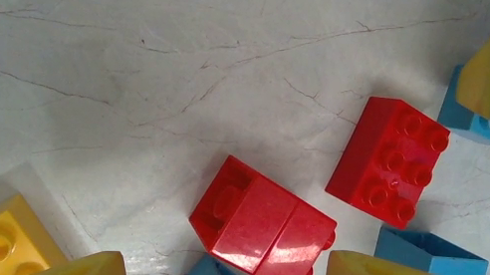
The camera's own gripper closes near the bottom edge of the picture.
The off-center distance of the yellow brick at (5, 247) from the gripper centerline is 6.8cm to the left.
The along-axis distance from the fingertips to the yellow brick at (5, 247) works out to 2.4cm.
